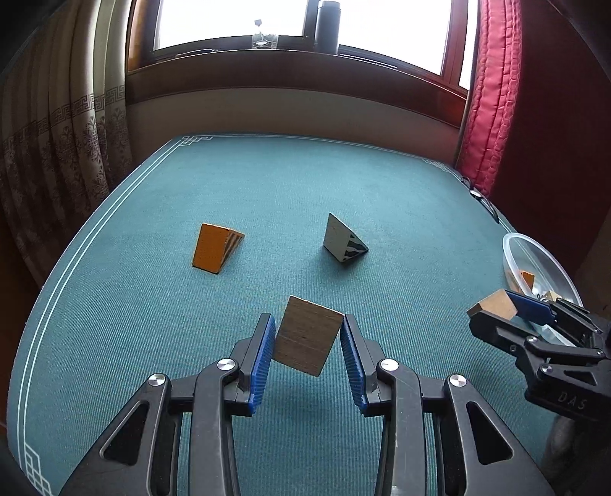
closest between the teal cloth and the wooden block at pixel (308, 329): wooden block
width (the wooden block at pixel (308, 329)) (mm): 29
